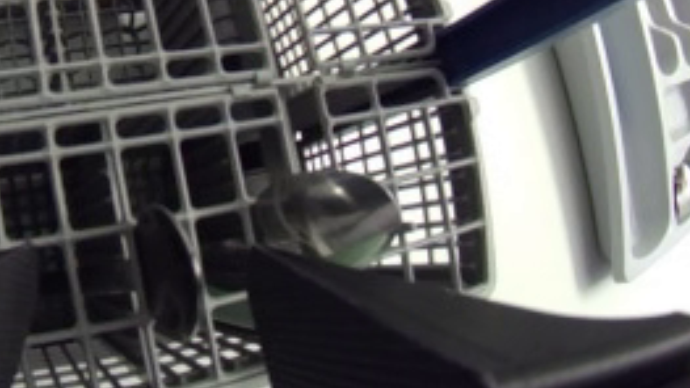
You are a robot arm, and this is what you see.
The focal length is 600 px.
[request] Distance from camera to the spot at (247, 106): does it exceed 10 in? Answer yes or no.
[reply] No.
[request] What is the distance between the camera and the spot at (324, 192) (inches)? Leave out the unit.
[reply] 5.3
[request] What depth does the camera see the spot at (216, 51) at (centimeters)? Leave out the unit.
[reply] 14.6
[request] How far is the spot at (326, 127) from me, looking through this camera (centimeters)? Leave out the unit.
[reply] 15.7
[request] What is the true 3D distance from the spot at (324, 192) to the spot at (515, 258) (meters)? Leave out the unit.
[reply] 0.259
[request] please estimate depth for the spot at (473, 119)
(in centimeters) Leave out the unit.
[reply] 18.4
